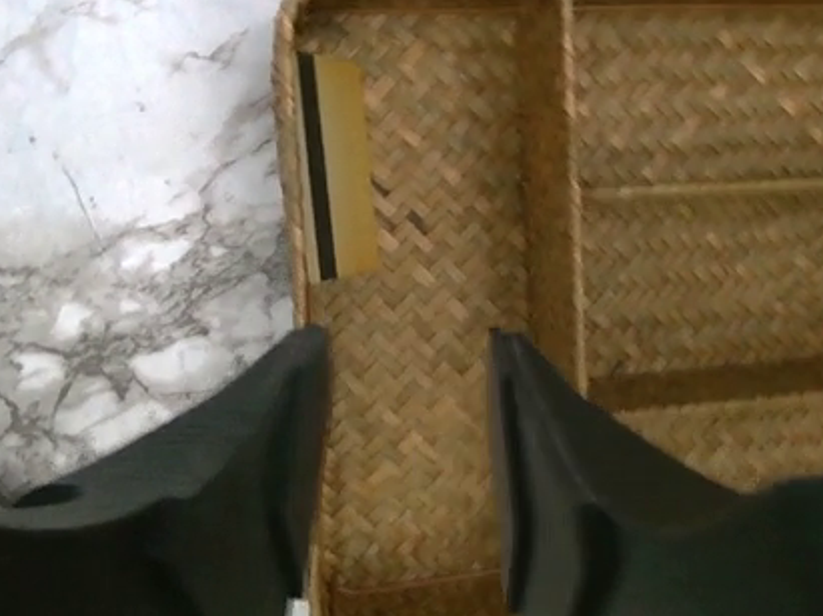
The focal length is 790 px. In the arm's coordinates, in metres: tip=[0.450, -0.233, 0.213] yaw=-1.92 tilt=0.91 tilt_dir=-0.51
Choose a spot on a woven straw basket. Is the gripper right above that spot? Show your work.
Woven straw basket: at (767, 201)
Where the gripper would land: (333, 302)
Error right in the image ≈ 0.199 m
Error up in the image ≈ 0.046 m
Image right, in the arm's axes = (cos(yaw), sin(yaw)) = (cos(-1.92), sin(-1.92)) = (-0.342, -0.940)
Image up, in the arm's axes = (-sin(yaw), cos(yaw)) = (0.940, -0.342)
Move = error right × image right + error up × image up = 0.199 × (-0.342, -0.940) + 0.046 × (0.940, -0.342) = (-0.025, -0.203) m
Target = tip + move = (0.450, -0.233) + (-0.025, -0.203) = (0.425, -0.436) m
Distance to move = √((-0.025)² + (-0.203)²) = 0.205 m
Lined up (within 0.02 m)? 0.205 ≥ 0.02, so no
